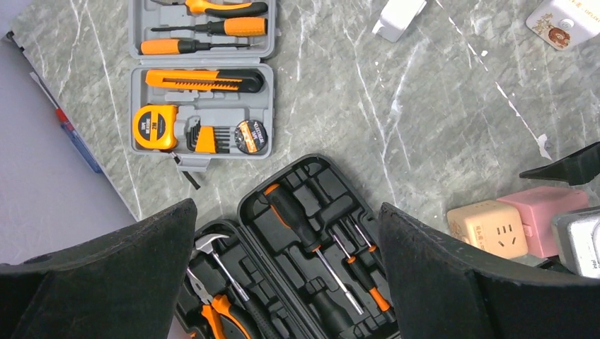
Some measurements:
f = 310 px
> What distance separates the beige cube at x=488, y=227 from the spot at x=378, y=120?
Around 17.5 centimeters
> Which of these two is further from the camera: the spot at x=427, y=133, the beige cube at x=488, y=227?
The spot at x=427, y=133
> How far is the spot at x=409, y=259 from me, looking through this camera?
Around 10.6 centimeters
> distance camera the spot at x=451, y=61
Around 37.4 centimeters
